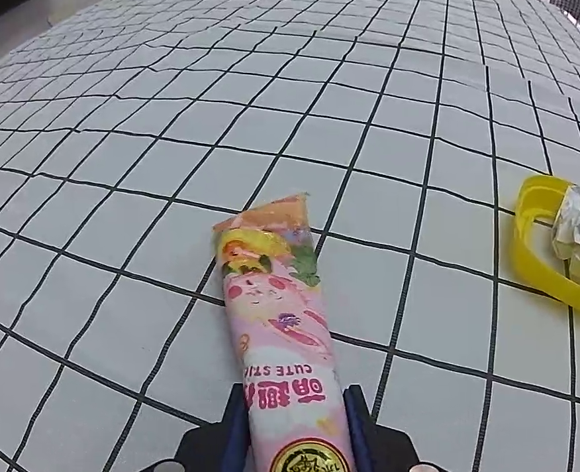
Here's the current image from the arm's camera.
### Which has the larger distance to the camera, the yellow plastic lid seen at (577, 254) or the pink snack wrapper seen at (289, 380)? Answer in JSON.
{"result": "yellow plastic lid"}

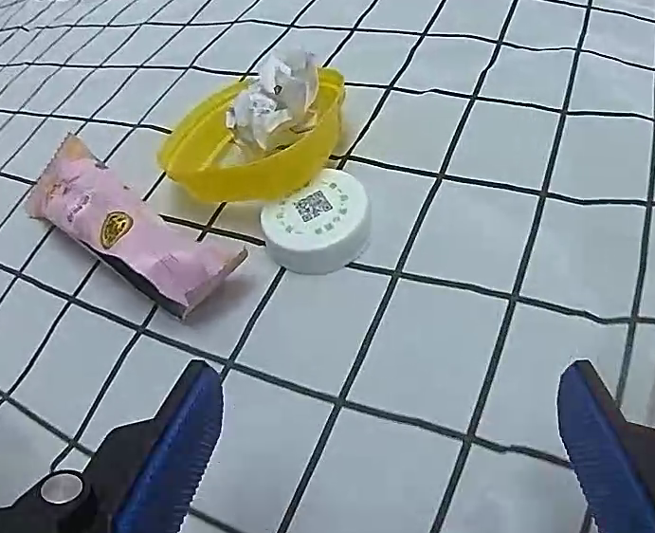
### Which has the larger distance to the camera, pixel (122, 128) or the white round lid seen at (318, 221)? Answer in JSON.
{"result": "pixel (122, 128)"}

